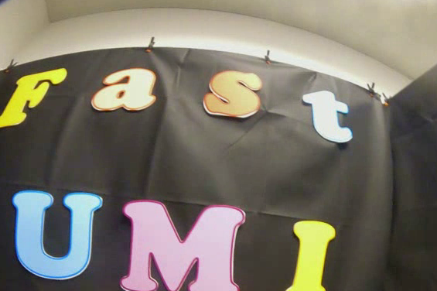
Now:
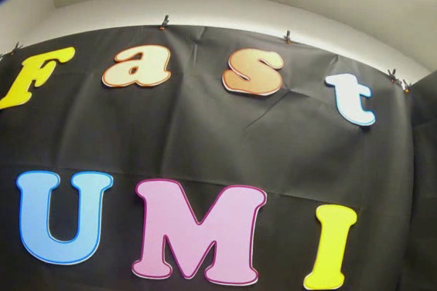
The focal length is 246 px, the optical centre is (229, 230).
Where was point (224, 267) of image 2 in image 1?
[207, 282]
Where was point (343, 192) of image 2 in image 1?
[320, 208]
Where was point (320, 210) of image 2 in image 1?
[298, 226]
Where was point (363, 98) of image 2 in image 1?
[340, 115]
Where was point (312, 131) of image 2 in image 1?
[289, 151]
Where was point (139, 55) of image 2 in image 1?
[126, 78]
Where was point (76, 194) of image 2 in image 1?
[68, 214]
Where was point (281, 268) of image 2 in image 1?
[262, 283]
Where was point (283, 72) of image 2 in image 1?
[261, 93]
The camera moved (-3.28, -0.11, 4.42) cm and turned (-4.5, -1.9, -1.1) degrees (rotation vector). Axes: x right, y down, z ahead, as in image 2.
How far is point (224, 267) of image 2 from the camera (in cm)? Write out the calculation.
Same point in image 1: (207, 282)
Lens distortion: too large to triangulate
Estimated depth ≈ 68.1 cm
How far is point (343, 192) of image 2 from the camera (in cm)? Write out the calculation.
Same point in image 1: (320, 208)
Lens distortion: too large to triangulate
Estimated depth ≈ 75.5 cm
